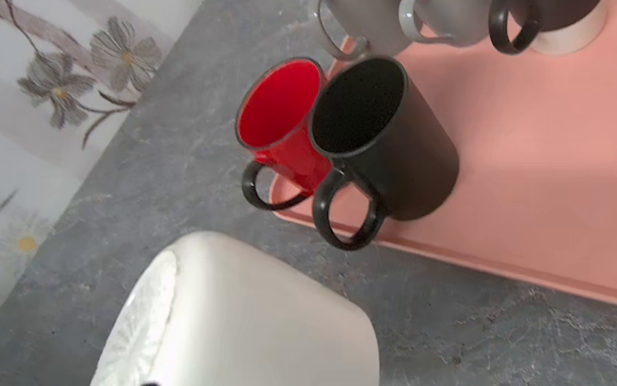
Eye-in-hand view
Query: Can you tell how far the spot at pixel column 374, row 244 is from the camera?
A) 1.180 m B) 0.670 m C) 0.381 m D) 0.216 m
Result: C
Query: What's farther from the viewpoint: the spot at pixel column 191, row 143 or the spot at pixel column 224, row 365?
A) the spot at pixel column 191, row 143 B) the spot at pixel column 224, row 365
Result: A
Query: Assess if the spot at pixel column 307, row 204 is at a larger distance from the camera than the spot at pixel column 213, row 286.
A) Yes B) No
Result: A
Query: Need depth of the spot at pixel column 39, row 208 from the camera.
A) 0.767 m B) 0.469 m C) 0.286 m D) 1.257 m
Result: A
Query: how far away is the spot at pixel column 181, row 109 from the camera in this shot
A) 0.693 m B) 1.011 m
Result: A
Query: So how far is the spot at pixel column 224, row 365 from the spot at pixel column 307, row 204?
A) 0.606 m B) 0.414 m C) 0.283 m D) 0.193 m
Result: C
